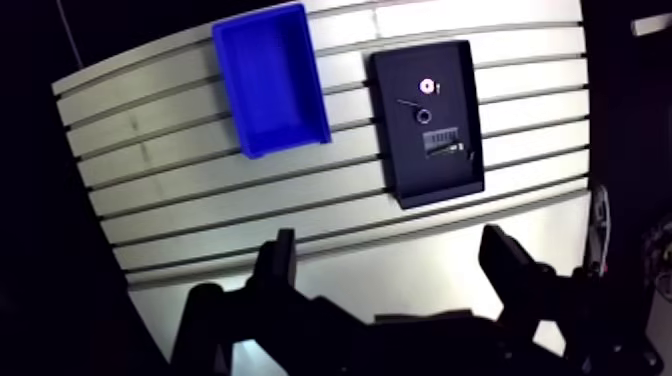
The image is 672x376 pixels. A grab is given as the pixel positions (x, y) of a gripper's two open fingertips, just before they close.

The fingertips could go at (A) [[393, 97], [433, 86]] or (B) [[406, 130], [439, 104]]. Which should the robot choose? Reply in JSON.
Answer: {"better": "B", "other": "slips"}

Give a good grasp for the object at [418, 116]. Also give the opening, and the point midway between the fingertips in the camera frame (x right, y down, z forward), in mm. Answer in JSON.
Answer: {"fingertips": [[414, 129], [415, 94]], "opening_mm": 48, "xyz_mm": [122, -104, 485]}

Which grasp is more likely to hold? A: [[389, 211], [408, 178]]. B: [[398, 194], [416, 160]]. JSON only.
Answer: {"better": "A", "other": "too_narrow"}

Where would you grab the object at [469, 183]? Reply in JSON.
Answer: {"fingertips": [[458, 125], [483, 118]]}

